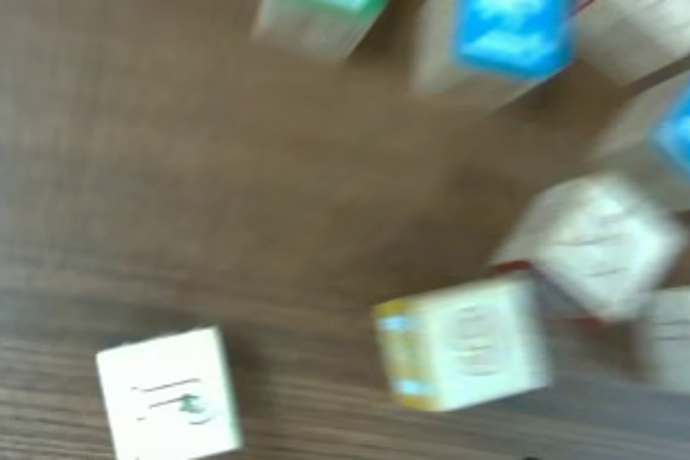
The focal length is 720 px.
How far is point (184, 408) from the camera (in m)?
0.172
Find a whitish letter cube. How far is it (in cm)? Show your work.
Position in the image: (171, 419)
Edges: (109, 414), (228, 387)
Size in pixels = √((228 - 109)² + (414 - 387)²) = 122 px
Actual size ≈ 2.9 cm
Distance = focal length · actual size / size in pixels = 720 · 2.9 / 122 = 17.1 cm
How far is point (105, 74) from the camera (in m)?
0.206
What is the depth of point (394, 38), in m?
0.218
